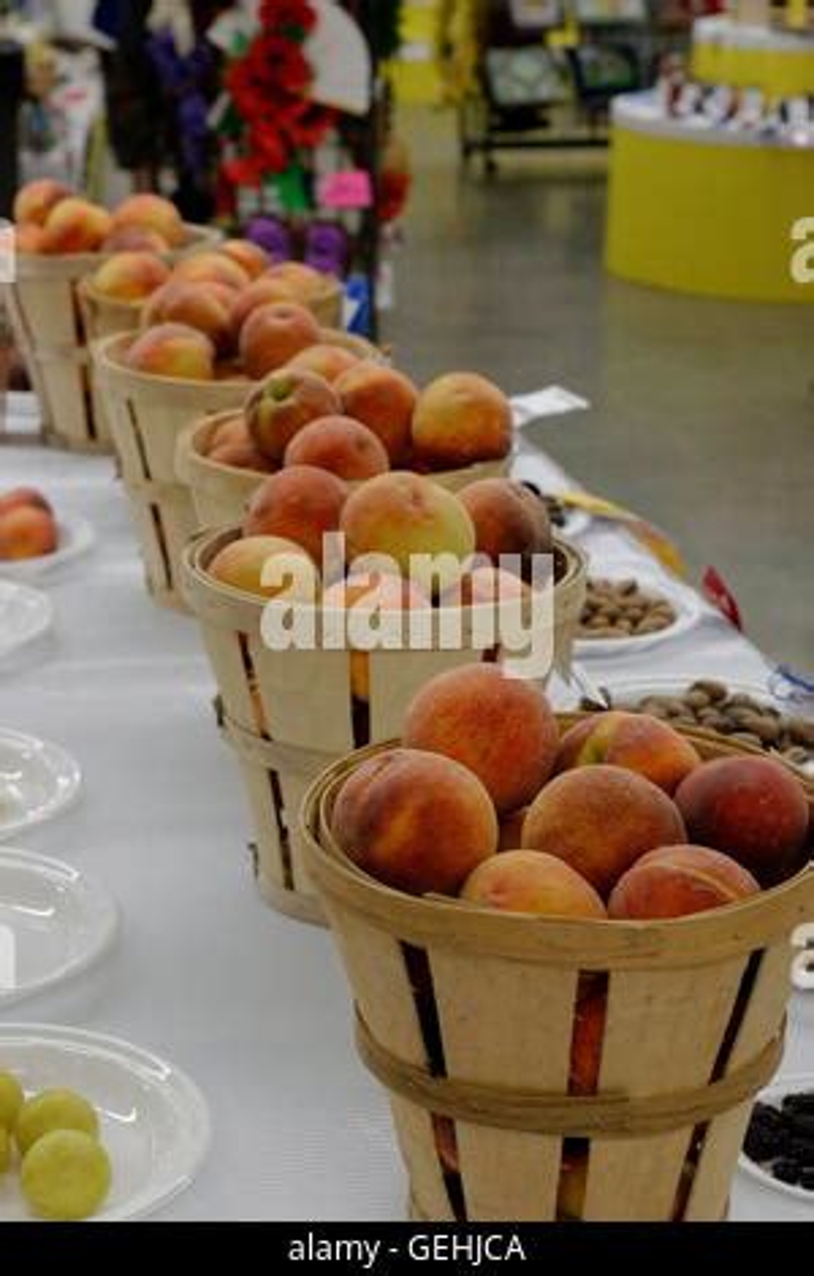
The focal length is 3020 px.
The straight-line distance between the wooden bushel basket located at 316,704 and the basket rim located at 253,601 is 0.07 m.
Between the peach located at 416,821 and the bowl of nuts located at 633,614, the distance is 0.96 m.
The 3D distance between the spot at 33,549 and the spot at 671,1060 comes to 1.20 m.
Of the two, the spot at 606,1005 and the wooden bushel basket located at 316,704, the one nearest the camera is the spot at 606,1005.
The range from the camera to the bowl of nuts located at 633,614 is 2.36 m.
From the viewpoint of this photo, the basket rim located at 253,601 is 1.72 m away.
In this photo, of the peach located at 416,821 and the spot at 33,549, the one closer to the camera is the peach located at 416,821.
